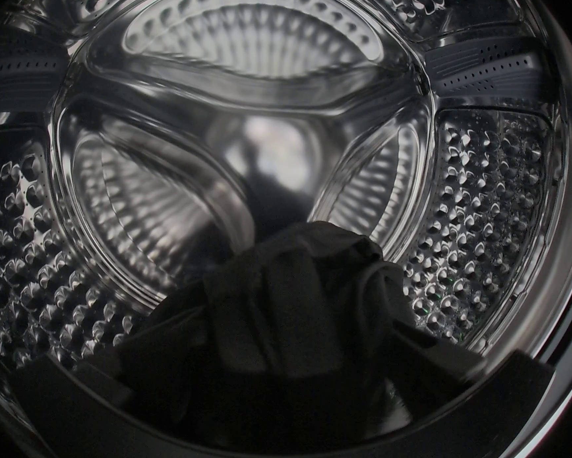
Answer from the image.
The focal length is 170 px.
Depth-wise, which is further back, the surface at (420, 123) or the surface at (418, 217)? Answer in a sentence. Between the surface at (420, 123) and the surface at (418, 217), the greater distance from the camera belongs to the surface at (418, 217).
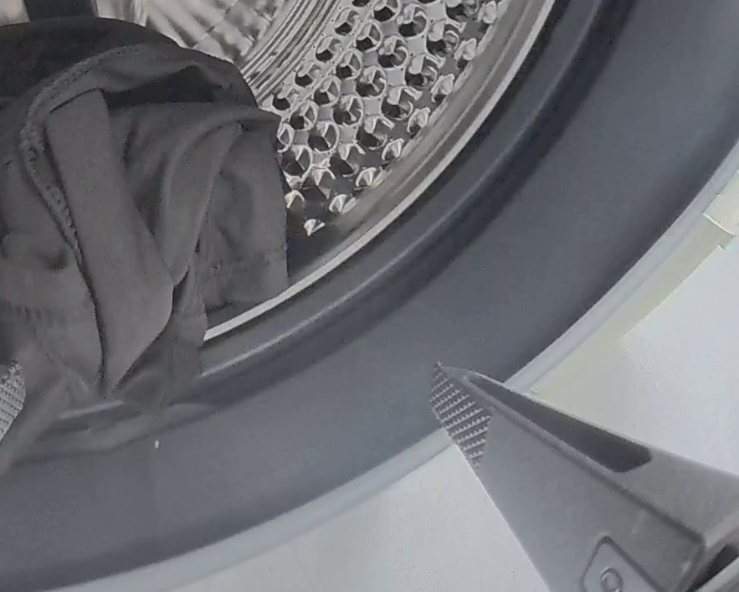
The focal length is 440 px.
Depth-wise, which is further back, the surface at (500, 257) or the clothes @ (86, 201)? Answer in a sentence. Between the surface at (500, 257) and the clothes @ (86, 201), the greater distance from the camera belongs to the surface at (500, 257).
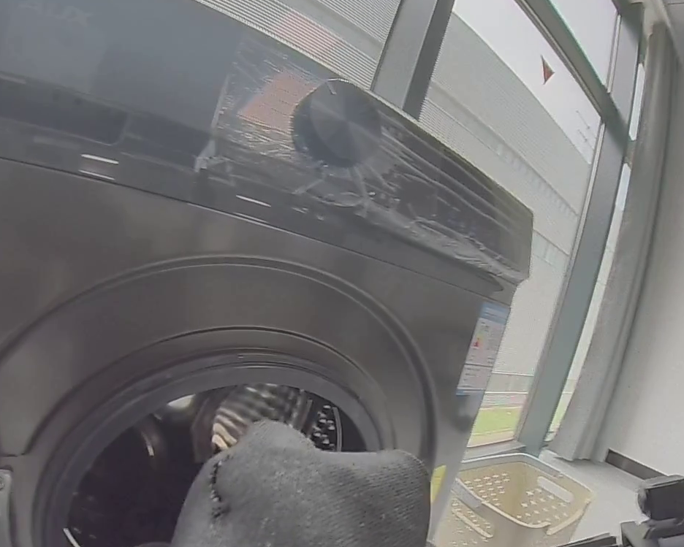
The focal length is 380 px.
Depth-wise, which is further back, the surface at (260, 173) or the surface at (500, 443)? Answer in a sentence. Between the surface at (260, 173) and the surface at (500, 443), the greater distance from the camera belongs to the surface at (500, 443).
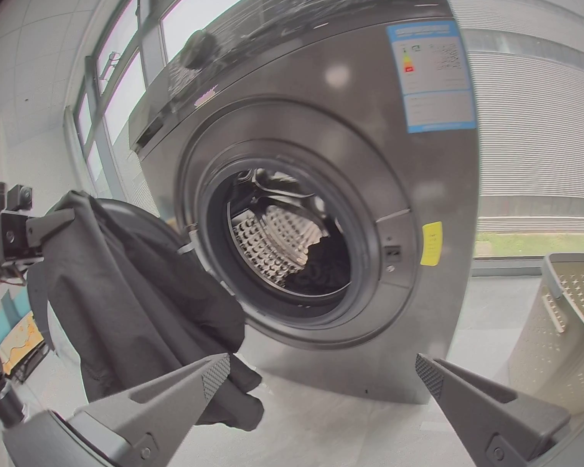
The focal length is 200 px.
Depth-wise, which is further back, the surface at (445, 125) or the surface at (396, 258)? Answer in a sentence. Between the surface at (445, 125) and the surface at (396, 258), the greater distance from the camera belongs to the surface at (396, 258).
